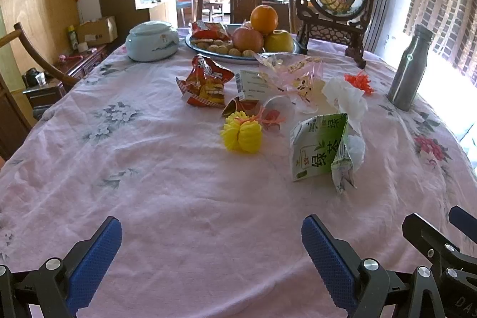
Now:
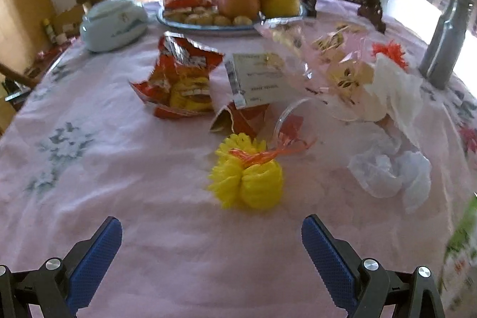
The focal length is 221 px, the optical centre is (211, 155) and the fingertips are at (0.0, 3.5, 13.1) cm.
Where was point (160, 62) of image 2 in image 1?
[195, 70]
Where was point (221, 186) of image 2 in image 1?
[227, 133]
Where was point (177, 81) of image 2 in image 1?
[204, 84]
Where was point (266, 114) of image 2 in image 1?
[256, 107]
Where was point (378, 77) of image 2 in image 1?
[328, 88]
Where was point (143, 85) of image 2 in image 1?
[183, 82]
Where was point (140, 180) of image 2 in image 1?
[177, 135]
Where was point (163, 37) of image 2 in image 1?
[197, 56]
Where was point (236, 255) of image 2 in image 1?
[233, 176]
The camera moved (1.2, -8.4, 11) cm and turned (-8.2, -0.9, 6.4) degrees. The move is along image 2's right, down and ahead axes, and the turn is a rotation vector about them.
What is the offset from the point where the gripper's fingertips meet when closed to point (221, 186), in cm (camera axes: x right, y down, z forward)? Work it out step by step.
Same point in image 1: (227, 133)
Lens distortion: small
Corrected for the turn = (227, 133) rotated by (8.2, 0.9, -6.4) degrees = (227, 98)
Parallax in y = 98 - 186 = -88 px
Pixels from centre = 98 - 155 = -57 px
Depth = (focal length * move down - pixels from centre * move ahead) / parallax = (221 * (-8.4) - (-57) * 11) / (-88) = (-1856.4 - (-627)) / (-88) = -1229.4 / (-88) = 14.0 cm
Right of the camera = (x - centre x) * depth / focal length = (221 - 211) * 14.0 / 221 = 0.6 cm
Down from the camera = (y - centre y) * depth / focal length = (186 - 155) * 14.0 / 221 = 2.0 cm
Offset = (right, down, depth) - fingertips = (0.6, 2.0, 14.0) - (0.0, 3.5, 13.1) = (0.6, -1.5, 0.9) cm
If I closed now, would that point be between the fingertips? maybe
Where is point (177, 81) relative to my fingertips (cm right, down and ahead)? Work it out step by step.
Same point in image 1: (204, 84)
Lens distortion: small
Corrected for the turn = (204, 84) rotated by (8.2, 0.9, -6.4) degrees = (197, 48)
Parallax in y = 48 - 81 = -33 px
Pixels from centre = 48 - 155 = -107 px
Depth = (focal length * move down - pixels from centre * move ahead) / parallax = (221 * (-8.4) - (-107) * 11) / (-33) = (-1856.4 - (-1177)) / (-33) = -679.4 / (-33) = 20.6 cm
Right of the camera ≈ -3.4 cm
Down from the camera ≈ -7.2 cm
Offset = (right, down, depth) - fingertips = (-3.4, -7.2, 20.6) - (0.0, 3.5, 13.1) = (-3.4, -10.7, 7.5) cm
If I closed now, would that point be between the fingertips? no
